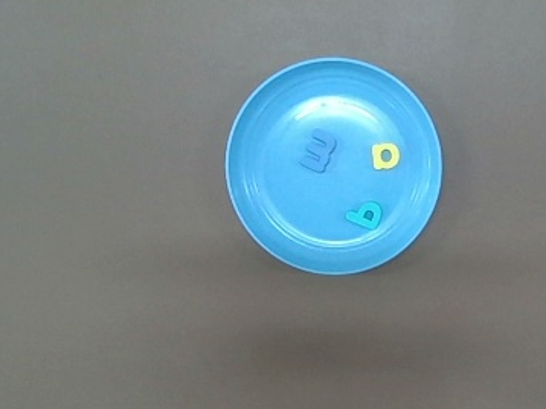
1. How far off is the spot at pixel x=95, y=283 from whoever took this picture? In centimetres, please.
61.7 centimetres
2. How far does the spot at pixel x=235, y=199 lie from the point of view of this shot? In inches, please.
22.0 inches
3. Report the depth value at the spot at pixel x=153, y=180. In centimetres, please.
59.3 centimetres
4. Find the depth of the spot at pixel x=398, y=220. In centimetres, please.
54.9 centimetres
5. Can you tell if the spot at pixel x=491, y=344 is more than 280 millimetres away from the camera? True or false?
True
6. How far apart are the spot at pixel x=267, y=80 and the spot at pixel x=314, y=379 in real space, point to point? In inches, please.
11.7 inches
